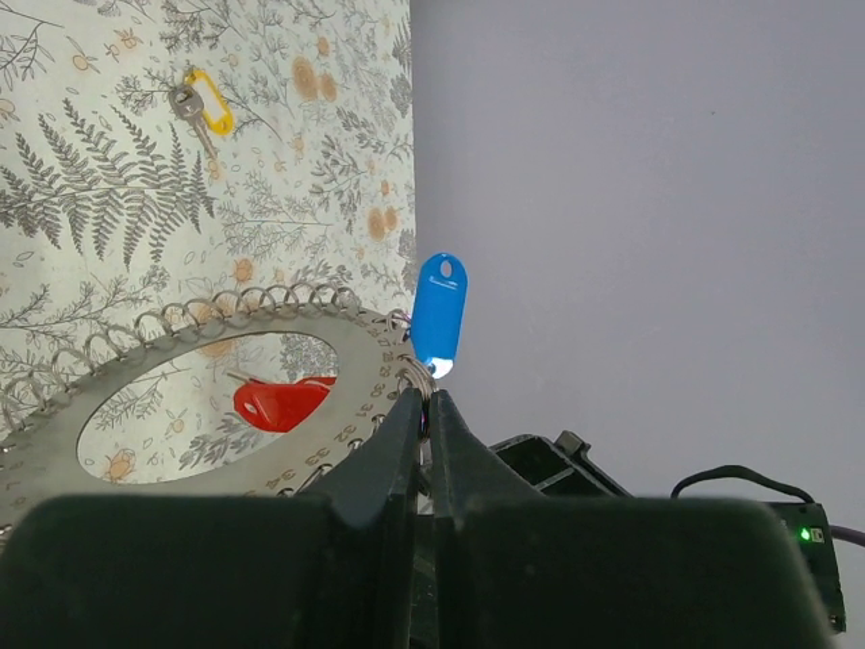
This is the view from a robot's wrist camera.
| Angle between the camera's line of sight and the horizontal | 23° |
